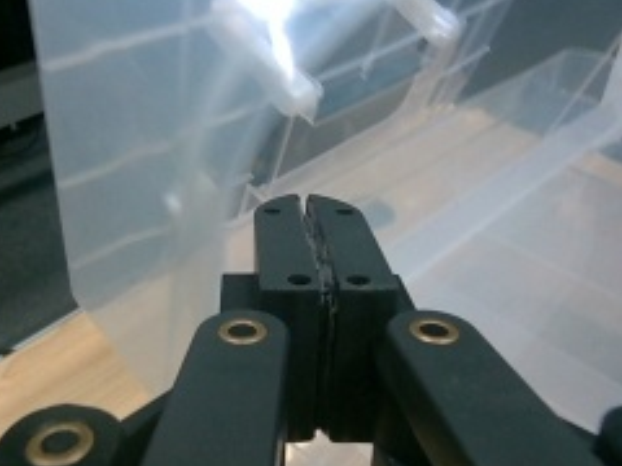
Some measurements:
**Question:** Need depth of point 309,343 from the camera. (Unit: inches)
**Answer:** Around 3.4 in.

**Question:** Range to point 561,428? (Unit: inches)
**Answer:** 2.4 in.

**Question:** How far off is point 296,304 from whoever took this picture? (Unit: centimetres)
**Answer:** Its depth is about 8.6 cm.

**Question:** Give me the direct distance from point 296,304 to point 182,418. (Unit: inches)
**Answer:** About 1.2 in, straight-line.

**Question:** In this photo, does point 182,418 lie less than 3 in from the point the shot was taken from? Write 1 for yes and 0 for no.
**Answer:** 1

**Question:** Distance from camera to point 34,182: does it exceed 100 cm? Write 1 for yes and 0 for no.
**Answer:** 1

